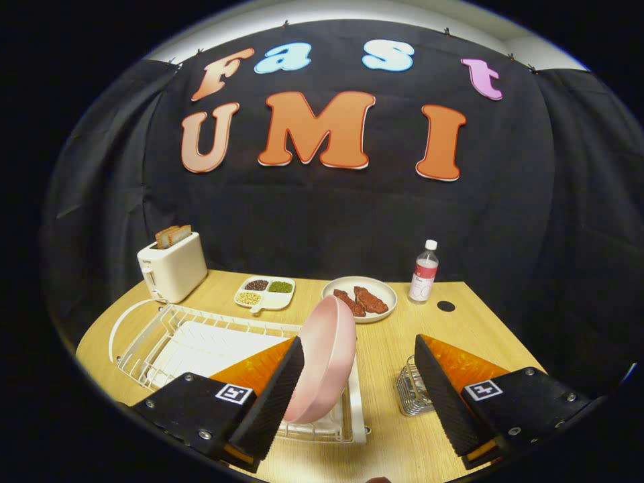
How far into the scene is point (384, 204), counting from the camera?
A: 215 mm
B: 124 mm
C: 642 mm
D: 371 mm
C

For point (416, 408) and point (464, 239), whose distance to the camera is larger?
A: point (416, 408)
B: point (464, 239)
B

Find the depth of point (374, 153).
A: 597 mm
B: 1030 mm
A

For point (490, 107) and point (497, 373), how much farther from the camera is the first?
A: 394 mm
B: 57 mm
C: 108 mm
D: 207 mm
A

Camera distance of point (514, 352)?
A: 76 mm
B: 271 mm
C: 144 mm
D: 40 mm
B

Point (514, 352) and point (374, 153): distance?
A: 72 mm
B: 154 mm
C: 331 mm
D: 711 mm
D

